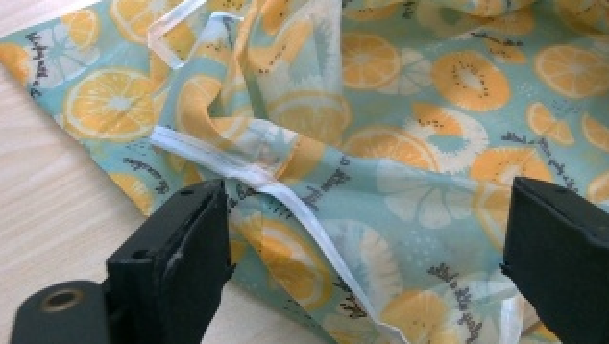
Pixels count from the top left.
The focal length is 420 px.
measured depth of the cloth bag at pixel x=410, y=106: 22.6 cm.
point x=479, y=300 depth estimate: 14.1 cm.
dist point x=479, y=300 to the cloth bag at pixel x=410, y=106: 11.7 cm.
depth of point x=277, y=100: 16.1 cm.
